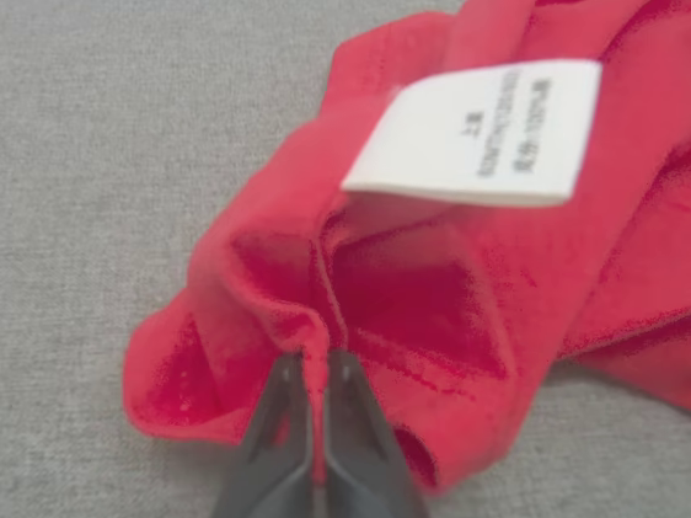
the white label at column 477, row 142 width, estimated:
32 mm
